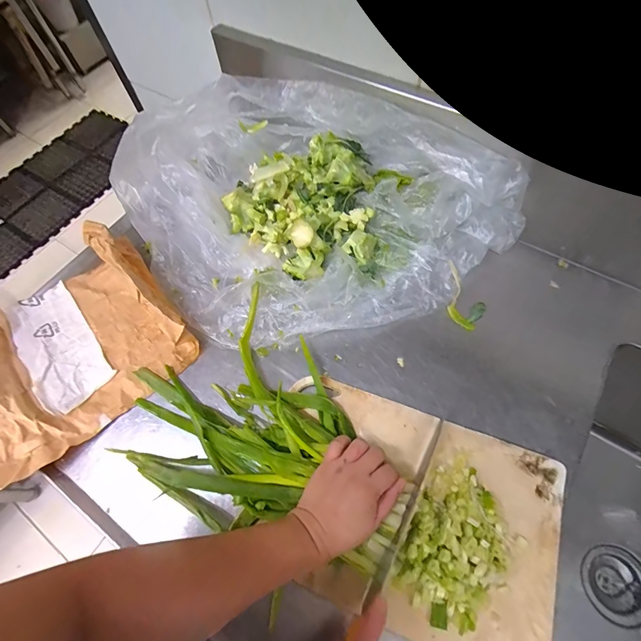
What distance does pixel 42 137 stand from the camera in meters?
1.942

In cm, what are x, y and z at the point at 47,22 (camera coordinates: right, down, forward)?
(-142.1, -155.0, 177.0)

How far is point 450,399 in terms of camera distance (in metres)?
0.466

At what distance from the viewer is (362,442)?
40.0 centimetres

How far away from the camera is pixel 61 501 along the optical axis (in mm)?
1170

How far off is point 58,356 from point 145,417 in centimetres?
18.0

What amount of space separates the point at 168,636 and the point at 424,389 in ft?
1.211

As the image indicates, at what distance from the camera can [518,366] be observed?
0.477m

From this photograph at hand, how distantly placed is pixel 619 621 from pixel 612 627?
16 mm

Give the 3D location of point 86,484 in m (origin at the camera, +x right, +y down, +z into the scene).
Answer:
(-0.301, 0.211, 0.438)

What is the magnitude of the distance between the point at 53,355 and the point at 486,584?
0.639 m

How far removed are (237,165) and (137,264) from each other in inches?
10.11

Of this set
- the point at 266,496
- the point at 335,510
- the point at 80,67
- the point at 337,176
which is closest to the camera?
the point at 335,510

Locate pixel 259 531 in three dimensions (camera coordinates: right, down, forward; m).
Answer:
(-0.060, 0.208, 0.335)

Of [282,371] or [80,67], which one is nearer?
[282,371]

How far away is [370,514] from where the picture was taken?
14.00 inches

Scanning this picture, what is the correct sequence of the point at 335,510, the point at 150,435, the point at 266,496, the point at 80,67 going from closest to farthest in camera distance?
1. the point at 335,510
2. the point at 266,496
3. the point at 150,435
4. the point at 80,67

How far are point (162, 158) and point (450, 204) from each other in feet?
1.541

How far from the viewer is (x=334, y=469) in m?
0.381

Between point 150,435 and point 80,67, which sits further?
point 80,67

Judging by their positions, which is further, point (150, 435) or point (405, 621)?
point (150, 435)

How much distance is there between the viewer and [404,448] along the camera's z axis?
17.24 inches

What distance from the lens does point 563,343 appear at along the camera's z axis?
48.8 centimetres
